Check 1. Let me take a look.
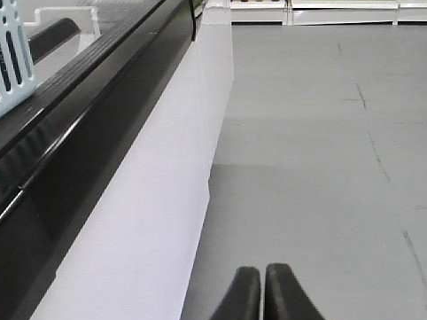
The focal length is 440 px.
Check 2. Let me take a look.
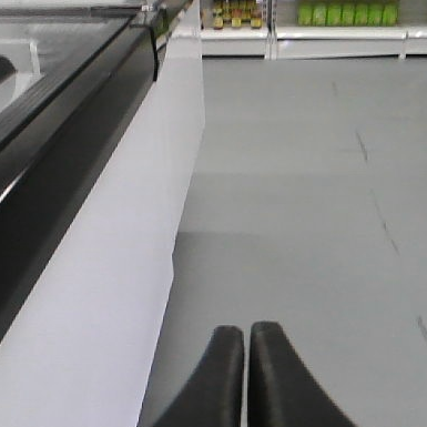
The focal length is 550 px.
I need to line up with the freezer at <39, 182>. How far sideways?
14.9cm left
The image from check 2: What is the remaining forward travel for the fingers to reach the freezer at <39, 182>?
29.3cm
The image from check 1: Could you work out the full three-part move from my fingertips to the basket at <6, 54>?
20.7cm left, 3.9cm up, 28.0cm forward
